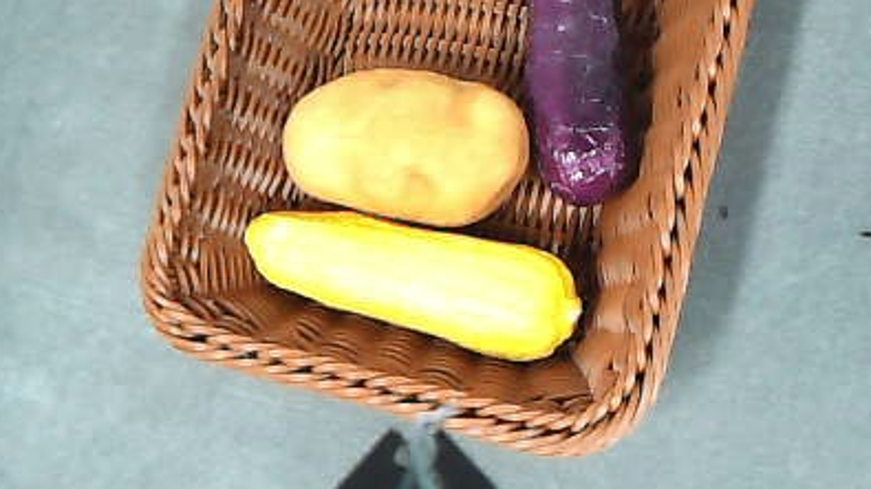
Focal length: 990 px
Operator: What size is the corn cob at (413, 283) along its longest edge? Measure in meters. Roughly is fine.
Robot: About 0.13 meters.
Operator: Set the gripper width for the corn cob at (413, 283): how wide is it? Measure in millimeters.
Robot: About 37 millimeters.
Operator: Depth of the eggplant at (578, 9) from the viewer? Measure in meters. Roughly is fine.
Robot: About 0.36 meters.
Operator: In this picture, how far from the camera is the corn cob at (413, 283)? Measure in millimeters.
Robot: About 357 millimeters.
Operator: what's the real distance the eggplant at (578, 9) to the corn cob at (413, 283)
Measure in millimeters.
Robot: About 117 millimeters.
